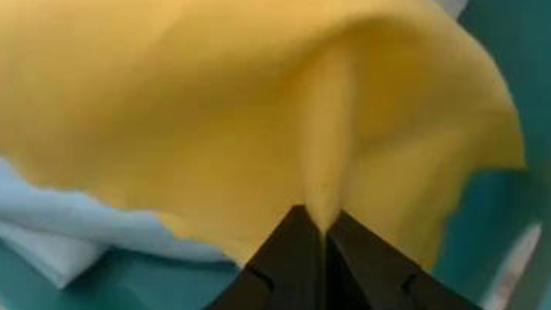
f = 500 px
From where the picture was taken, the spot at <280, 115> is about 111 millimeters away.
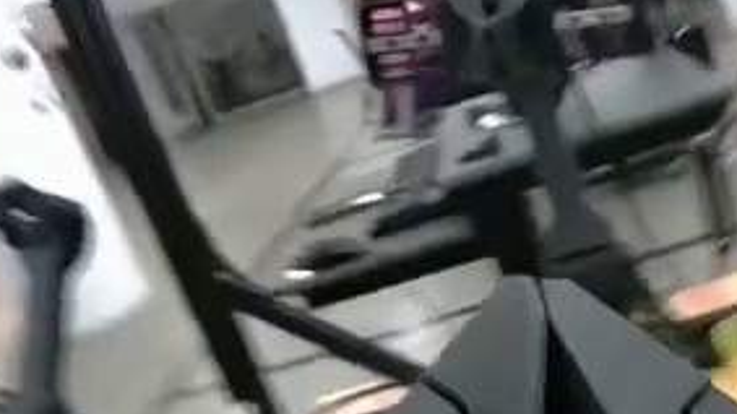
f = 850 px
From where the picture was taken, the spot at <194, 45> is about 5352 millimeters away.
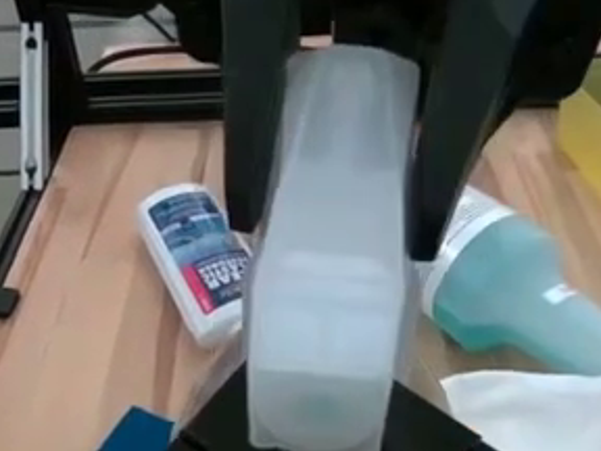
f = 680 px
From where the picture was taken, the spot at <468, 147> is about 100 millimeters away.
